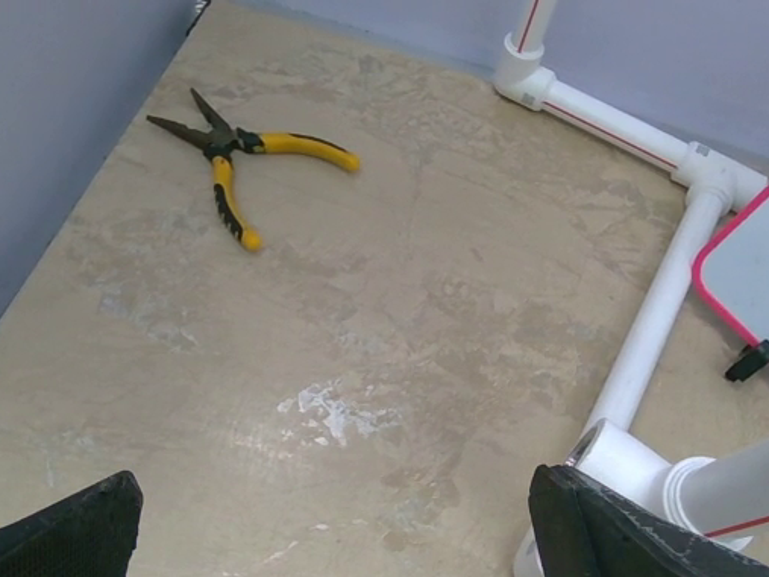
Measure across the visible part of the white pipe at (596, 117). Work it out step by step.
Real span ≈ 12.3 cm
Endpoints: (546, 93), (681, 158)
Apparent span = √((681 − 546)² + (158 − 93)²) = 150 px
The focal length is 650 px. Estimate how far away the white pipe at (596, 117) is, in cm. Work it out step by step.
Depth = focal length × real span ÷ apparent span = 650 × 12.3 ÷ 150 = 53.3 cm
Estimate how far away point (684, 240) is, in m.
0.487
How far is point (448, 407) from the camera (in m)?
0.426
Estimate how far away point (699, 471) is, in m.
0.211
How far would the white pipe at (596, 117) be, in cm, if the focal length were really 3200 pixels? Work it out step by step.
Depth = focal length × real span ÷ apparent span = 3200 × 12.3 ÷ 150 = 262.4 cm
